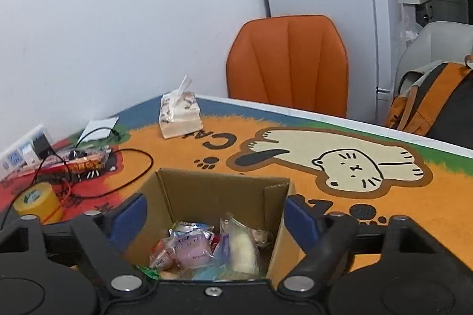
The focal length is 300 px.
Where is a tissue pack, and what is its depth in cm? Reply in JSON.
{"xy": [178, 115], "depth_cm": 61.8}
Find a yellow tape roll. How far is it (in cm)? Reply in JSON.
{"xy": [38, 203], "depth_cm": 39.5}
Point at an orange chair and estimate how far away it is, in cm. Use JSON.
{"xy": [288, 62], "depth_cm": 111.6}
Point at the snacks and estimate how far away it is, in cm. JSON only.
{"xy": [205, 247], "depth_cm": 27.7}
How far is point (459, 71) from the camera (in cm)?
58.9
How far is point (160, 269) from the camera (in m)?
0.26
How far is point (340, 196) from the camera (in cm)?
37.2
